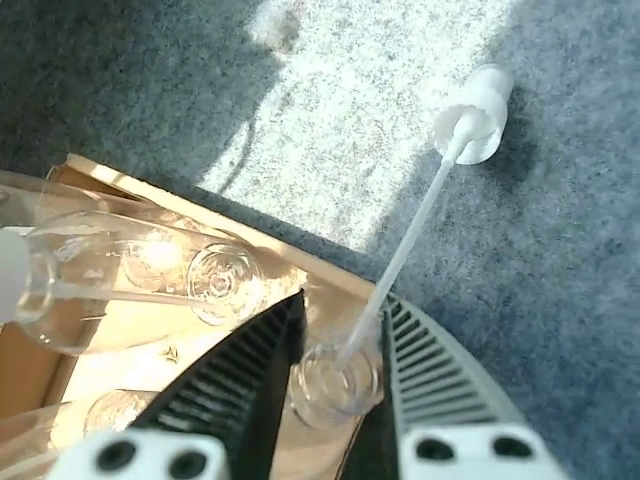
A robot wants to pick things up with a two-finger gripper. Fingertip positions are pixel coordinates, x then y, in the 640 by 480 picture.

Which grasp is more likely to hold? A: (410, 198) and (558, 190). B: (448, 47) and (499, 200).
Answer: B

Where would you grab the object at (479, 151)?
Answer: [[410, 115], [534, 133]]

